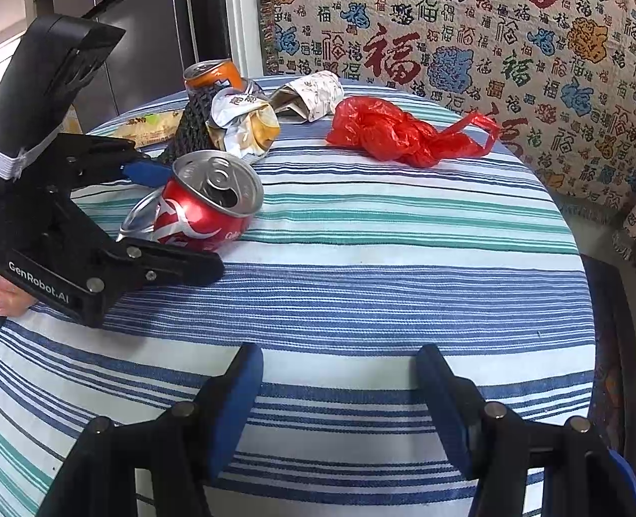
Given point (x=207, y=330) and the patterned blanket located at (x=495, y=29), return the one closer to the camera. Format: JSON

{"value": "point (x=207, y=330)"}

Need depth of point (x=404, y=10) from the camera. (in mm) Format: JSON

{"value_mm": 423}

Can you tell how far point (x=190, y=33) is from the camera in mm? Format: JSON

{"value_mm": 575}

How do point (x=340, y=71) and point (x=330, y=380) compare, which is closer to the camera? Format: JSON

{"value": "point (x=330, y=380)"}

